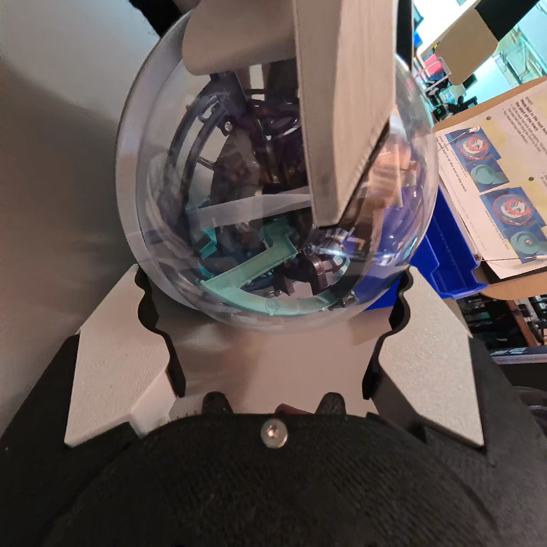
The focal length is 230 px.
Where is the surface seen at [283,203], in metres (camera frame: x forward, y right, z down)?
(0.076, 0.003, -0.023)

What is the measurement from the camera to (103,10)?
20.9 centimetres

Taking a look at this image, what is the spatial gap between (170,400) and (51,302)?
0.10 m

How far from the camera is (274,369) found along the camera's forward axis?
19.0cm

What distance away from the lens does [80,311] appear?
0.418 ft

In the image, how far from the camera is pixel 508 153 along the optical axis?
382 millimetres

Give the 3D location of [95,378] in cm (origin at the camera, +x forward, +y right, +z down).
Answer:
(6.4, -5.0, 2.9)

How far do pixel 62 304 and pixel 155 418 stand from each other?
0.10m

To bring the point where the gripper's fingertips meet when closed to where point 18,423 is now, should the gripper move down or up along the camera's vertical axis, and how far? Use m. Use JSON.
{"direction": "down", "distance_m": 0.050}

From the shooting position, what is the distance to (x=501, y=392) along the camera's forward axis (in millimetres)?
62

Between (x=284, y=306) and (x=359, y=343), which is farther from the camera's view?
(x=359, y=343)

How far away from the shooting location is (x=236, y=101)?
0.07 m

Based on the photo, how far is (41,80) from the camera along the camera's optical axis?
0.16 m

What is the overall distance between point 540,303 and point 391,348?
9.161 feet

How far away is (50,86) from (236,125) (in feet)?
0.60

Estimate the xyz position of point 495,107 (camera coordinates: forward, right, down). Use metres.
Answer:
(0.400, 0.387, -0.289)

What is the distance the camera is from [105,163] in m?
0.16

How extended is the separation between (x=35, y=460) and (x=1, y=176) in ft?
0.51

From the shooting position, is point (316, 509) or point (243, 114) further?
point (243, 114)

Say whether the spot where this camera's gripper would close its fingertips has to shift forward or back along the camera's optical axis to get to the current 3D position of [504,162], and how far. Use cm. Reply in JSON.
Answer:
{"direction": "forward", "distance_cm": 23.0}

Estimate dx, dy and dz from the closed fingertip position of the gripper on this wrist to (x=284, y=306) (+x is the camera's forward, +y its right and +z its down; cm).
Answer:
(-5.9, 0.4, 2.8)

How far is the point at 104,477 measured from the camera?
0.142 ft

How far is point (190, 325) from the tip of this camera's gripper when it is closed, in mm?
78

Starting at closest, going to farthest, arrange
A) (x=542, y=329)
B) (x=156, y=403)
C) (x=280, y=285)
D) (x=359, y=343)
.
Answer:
(x=156, y=403) < (x=280, y=285) < (x=359, y=343) < (x=542, y=329)

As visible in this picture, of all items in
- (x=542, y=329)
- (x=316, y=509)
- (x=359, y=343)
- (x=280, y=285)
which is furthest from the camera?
(x=542, y=329)

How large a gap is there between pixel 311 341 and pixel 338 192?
20.1cm

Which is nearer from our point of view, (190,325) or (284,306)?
(284,306)
